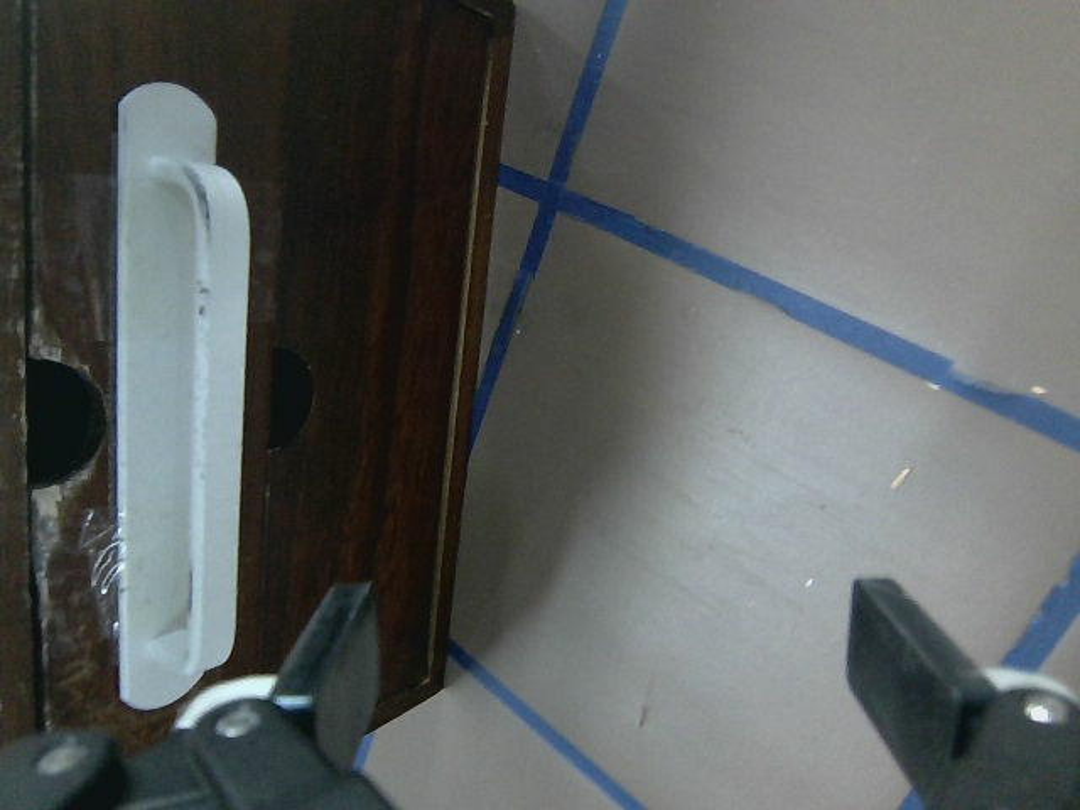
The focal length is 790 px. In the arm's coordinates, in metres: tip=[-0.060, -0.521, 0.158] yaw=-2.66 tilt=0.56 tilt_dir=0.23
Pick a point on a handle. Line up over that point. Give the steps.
Handle: at (181, 211)
Where the gripper would land: (818, 475)
Error right in the picture ≈ -0.140 m
Error up in the picture ≈ 0.090 m
Picture right, in the arm's axes = (cos(yaw), sin(yaw)) = (cos(-2.66), sin(-2.66)) = (-0.886, -0.463)
Picture up, in the arm's axes = (-sin(yaw), cos(yaw)) = (0.463, -0.886)
Move = error right × picture right + error up × picture up = -0.140 × (-0.886, -0.463) + 0.090 × (0.463, -0.886) = (0.166, -0.015) m
New position = tip + move = (-0.060, -0.521) + (0.166, -0.015) = (0.106, -0.536) m
Distance to move = √(0.166² + (-0.015)²) = 0.167 m
Already lined up (within 0.02 m)? 0.167 ≥ 0.02, so no
